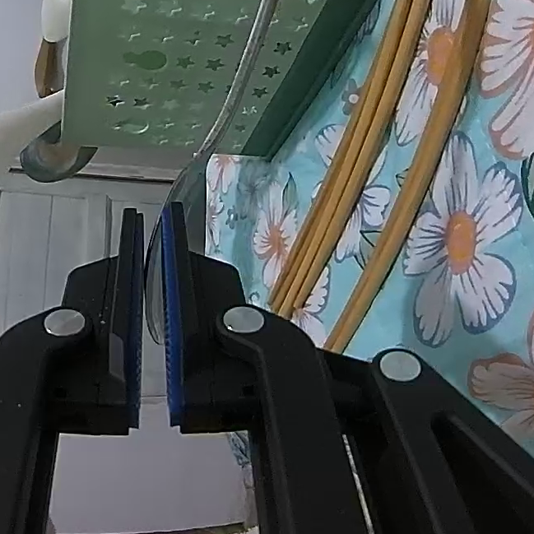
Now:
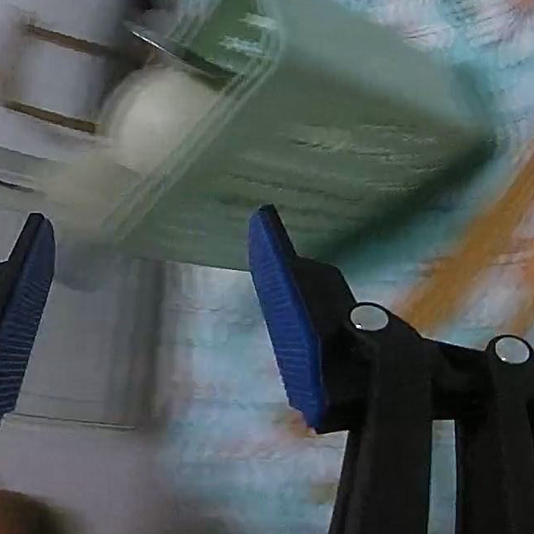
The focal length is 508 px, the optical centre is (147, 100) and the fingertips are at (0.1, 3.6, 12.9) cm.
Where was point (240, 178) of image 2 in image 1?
[137, 34]
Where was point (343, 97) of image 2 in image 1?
out of view
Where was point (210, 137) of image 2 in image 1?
out of view
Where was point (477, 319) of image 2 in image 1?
[406, 133]
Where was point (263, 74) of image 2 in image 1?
out of view
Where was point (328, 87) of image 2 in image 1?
out of view
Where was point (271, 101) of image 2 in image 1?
out of view
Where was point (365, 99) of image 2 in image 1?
out of view
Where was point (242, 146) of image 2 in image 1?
out of view
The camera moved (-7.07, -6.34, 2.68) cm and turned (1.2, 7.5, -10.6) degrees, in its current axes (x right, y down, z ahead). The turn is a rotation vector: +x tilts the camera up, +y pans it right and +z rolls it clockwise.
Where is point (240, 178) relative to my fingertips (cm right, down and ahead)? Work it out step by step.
Match in image 1: (137, 34)
Lens distortion: small
Without the rotation = (137, 34) rotated by (-1.2, -7.5, 10.6) degrees = (82, 37)
Shift in x = 82 - 240 = -158 px
Pixels from centre = 82 - 147 = -65 px
Depth = (focal length × move right - pixels from centre × move ahead) / shift = (508 × (-7.07) - (-65) × 2.68) / (-158) = (-3591.56 - (-174.2)) / (-158) = -3417.36 / (-158) = 21.6 cm
Right of the camera ≈ 4.1 cm
Down from the camera ≈ 3.4 cm
From the fingertips = (right, down, depth) - fingertips = (4.1, 3.4, 21.6) - (0.1, 3.6, 12.9) = (4.0, -0.2, 8.7) cm
If I closed now, would that point be between the fingertips? no
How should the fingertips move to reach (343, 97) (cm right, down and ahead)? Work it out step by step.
Match in image 1: out of view, so can't triangulate
Estimated depth ≈ 17.0 cm
Right of the camera ≈ 6.9 cm
Down from the camera ≈ -0.1 cm
From the fingertips = (right, down, depth) - fingertips = (6.9, -0.1, 17.0) - (0.1, 3.6, 12.9) = (6.8, -3.7, 4.1) cm
If I closed now, would that point be between the fingertips? no
